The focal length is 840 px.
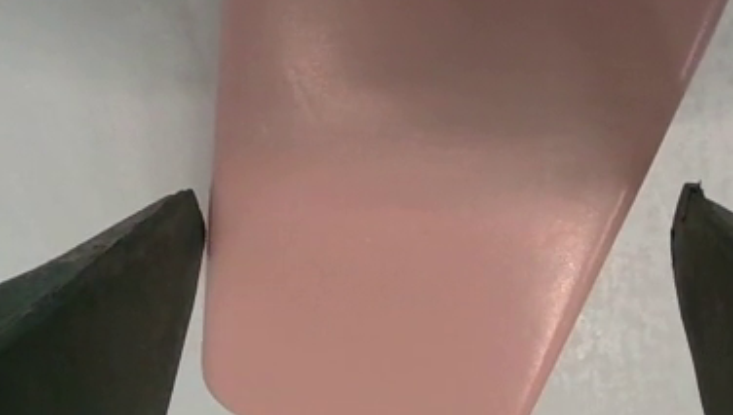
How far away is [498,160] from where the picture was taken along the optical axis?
135 millimetres

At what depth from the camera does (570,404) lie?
21.9 centimetres

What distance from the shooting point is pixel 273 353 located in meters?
0.168

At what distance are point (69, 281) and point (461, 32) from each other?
63 mm

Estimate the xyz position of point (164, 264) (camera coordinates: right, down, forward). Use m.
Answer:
(-0.031, 0.008, 0.135)

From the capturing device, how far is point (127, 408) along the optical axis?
0.122 m

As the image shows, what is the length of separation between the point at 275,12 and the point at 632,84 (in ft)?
0.181

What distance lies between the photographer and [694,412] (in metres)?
0.214

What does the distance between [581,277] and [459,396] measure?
3.8 cm

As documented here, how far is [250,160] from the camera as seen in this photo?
14.1 cm

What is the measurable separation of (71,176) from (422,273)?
0.277 ft

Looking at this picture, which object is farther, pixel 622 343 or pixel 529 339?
pixel 622 343

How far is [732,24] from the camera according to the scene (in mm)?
140

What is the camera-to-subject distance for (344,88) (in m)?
0.131

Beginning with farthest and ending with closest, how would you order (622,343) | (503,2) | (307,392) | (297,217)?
(622,343) > (307,392) > (297,217) > (503,2)

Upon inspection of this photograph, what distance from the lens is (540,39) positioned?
0.121 metres

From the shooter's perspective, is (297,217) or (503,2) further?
(297,217)

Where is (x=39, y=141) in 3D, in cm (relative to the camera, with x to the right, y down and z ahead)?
(-6.8, -1.4, 18.2)

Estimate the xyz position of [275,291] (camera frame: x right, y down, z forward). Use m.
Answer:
(-0.016, 0.015, 0.158)

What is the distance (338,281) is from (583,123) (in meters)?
0.053

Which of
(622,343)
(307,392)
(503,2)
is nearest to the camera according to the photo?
(503,2)

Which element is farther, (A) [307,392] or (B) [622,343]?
(B) [622,343]
